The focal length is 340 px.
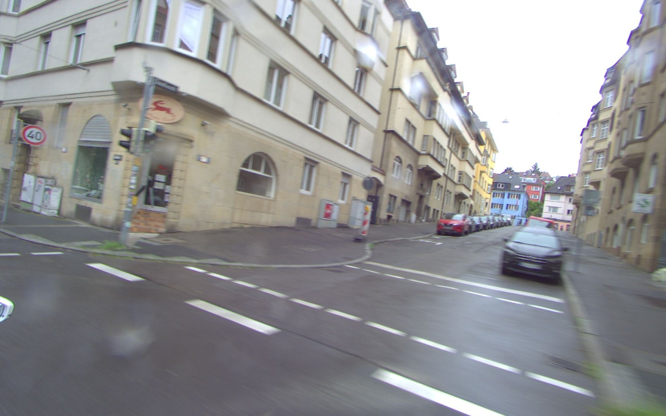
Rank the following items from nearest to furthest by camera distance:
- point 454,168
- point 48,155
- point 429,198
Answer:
point 48,155 < point 429,198 < point 454,168

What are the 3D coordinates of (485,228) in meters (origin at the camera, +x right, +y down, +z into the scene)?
(16.47, 1.19, 37.31)

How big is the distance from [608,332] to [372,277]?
15.9 feet

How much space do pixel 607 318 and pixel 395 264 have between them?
594 cm

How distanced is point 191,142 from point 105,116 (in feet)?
11.1

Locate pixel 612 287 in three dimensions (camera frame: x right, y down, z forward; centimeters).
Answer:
(872, 212, 1076)

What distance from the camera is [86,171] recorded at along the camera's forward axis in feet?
42.3

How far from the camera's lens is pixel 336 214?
19353 mm

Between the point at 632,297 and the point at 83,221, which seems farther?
the point at 83,221

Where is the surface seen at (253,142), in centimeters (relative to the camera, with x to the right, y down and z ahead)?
(-325, -291, 1380)

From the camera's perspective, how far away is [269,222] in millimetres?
15157

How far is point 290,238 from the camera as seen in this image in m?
13.6

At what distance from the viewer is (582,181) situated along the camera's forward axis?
46.4 meters

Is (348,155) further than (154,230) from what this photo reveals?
Yes

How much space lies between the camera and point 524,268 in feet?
35.1

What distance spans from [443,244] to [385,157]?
29.3 feet

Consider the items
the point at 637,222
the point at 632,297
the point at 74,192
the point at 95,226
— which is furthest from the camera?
the point at 637,222

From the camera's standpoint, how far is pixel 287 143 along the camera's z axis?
15628 millimetres

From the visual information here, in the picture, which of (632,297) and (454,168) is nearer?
(632,297)

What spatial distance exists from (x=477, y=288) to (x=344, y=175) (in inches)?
510

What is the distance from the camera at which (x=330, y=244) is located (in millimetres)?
13588

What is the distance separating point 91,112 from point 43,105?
185 inches

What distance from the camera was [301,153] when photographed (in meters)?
16.7
